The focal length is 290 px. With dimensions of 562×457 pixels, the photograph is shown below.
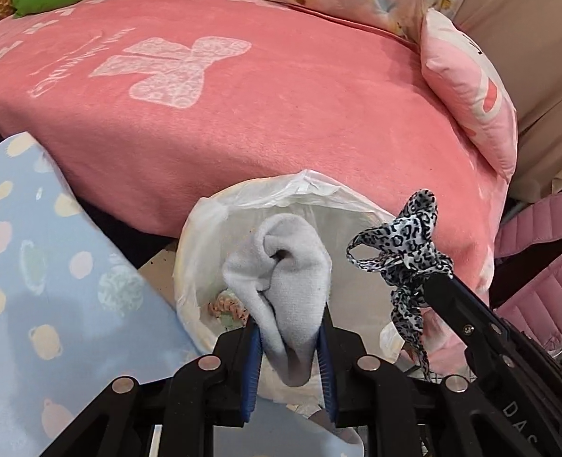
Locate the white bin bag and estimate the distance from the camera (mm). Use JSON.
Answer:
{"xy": [288, 195], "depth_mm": 321}

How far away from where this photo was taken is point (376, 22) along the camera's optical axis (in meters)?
0.68

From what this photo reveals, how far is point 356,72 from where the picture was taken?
504 mm

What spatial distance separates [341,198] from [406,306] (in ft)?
0.67

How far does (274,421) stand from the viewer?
21.1cm

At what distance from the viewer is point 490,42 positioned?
56.4cm

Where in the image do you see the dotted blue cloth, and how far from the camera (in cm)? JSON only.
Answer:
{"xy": [43, 285], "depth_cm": 21.9}

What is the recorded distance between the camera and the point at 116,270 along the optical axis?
0.828 feet

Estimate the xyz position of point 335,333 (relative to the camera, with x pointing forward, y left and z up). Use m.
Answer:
(0.092, -0.018, -0.035)

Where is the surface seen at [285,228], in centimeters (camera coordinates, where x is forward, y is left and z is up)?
(10.7, -0.1, 0.0)

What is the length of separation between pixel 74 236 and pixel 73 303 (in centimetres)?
7.7

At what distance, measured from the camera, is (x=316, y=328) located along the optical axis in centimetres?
10.0

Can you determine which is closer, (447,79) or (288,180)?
(288,180)

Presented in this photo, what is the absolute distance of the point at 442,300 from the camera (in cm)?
13.0

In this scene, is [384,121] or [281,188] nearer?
[281,188]

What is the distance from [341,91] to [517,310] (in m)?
0.67

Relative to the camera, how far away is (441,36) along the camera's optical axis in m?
0.48

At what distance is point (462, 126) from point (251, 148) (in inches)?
21.53
